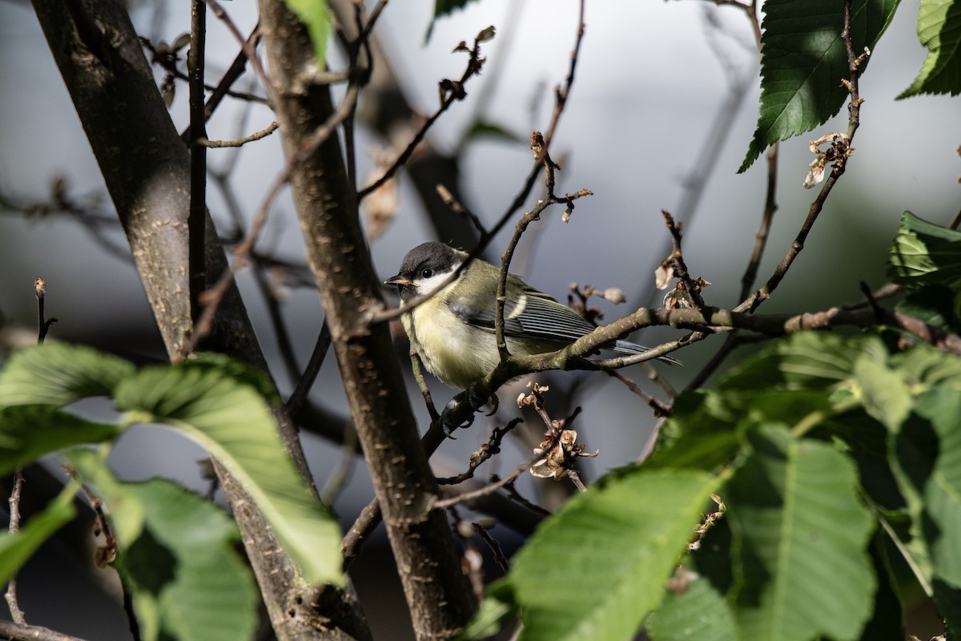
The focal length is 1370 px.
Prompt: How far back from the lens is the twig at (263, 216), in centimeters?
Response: 54.4 cm.

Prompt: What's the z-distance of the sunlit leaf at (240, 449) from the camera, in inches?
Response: It's about 19.8 in away.

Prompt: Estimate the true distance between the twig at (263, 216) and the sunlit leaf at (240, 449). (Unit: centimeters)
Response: 9.8 cm

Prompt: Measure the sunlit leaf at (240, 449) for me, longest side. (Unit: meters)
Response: 0.102 m, roughly.

